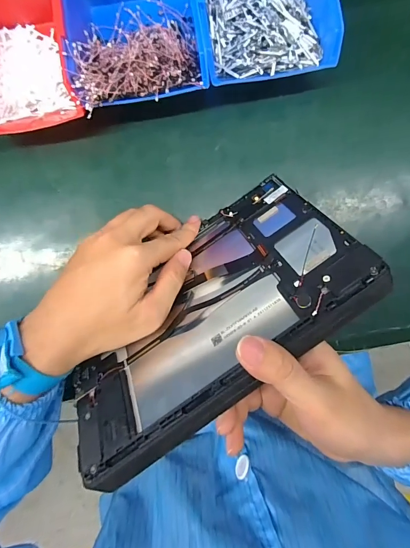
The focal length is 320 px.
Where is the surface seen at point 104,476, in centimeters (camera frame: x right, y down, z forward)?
(-6.2, 12.6, 22.4)

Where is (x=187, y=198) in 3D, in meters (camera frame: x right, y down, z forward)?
(-0.016, -0.082, 0.332)

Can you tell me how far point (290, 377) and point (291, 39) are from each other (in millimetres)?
307

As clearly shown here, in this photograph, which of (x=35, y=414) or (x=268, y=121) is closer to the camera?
(x=35, y=414)

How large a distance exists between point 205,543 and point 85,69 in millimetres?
395

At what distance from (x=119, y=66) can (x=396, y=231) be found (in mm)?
317

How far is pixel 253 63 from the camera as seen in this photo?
0.29 m

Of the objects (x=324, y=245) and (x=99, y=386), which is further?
(x=99, y=386)

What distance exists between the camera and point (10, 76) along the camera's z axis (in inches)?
12.78

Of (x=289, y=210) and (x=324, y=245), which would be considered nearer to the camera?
(x=324, y=245)

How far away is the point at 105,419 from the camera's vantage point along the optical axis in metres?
0.24

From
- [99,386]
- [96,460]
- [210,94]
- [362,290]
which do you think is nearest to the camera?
[362,290]

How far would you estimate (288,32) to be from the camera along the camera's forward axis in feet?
0.94

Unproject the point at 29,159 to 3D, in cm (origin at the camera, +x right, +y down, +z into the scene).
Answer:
(-18.0, -12.2, 33.7)

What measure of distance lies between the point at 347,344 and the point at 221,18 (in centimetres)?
35.8

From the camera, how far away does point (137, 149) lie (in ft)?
1.09

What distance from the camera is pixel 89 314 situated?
0.772 feet

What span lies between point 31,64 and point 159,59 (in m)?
0.14

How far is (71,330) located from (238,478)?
0.698ft

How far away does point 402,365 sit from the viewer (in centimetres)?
103.1

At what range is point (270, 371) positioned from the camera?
196 millimetres

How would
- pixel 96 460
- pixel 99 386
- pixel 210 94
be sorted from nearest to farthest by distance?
1. pixel 96 460
2. pixel 99 386
3. pixel 210 94

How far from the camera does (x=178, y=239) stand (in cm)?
28.3
